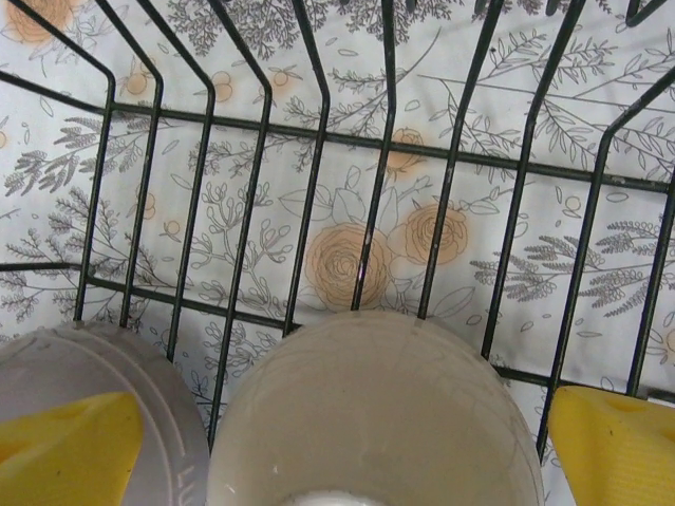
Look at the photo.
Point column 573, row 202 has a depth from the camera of 0.168 m.
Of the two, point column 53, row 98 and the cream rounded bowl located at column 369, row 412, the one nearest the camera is the cream rounded bowl located at column 369, row 412.
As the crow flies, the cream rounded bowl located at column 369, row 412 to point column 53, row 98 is 0.224 m.
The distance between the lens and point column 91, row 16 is 0.215 m.
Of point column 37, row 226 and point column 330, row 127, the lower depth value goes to point column 330, row 127.
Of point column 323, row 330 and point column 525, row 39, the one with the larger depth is point column 525, row 39.
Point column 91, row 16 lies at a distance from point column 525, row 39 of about 0.216 m.
